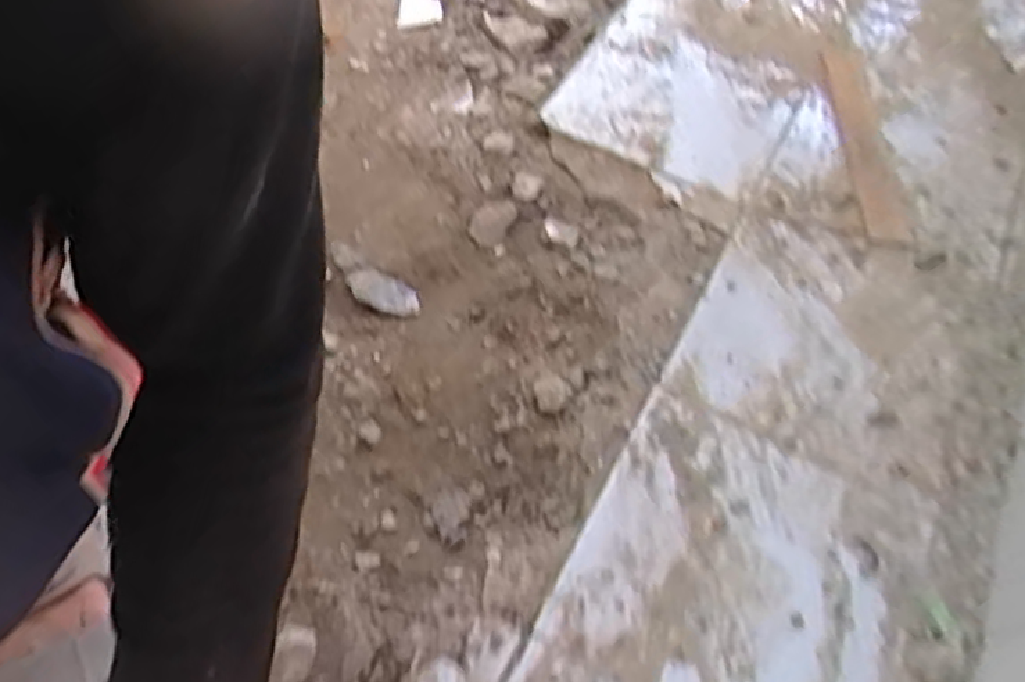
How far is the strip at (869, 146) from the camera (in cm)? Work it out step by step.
Edge pixels: (835, 48), (895, 246)
True size ≈ 19.4 cm
Apparent size = sqrt((895 - 835)^2 + (246 - 48)^2) = 207 px
Focal length ≈ 820 px
Depth = focal length * true size / apparent size = 820 * 19.4 / 207 = 76.9 cm
